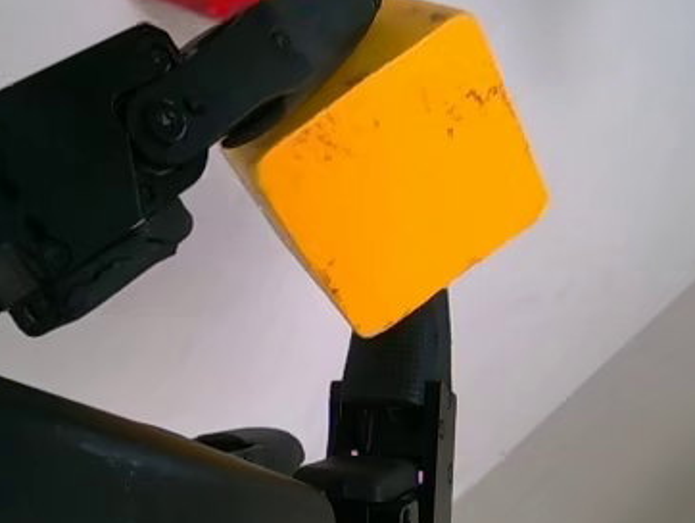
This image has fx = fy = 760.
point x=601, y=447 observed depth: 1.052 metres.
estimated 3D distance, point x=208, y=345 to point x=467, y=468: 0.411 metres.
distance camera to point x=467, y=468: 0.700 metres.
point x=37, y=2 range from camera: 0.228 metres.
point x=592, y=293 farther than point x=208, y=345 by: 0.362 metres.
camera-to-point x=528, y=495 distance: 0.970 metres.
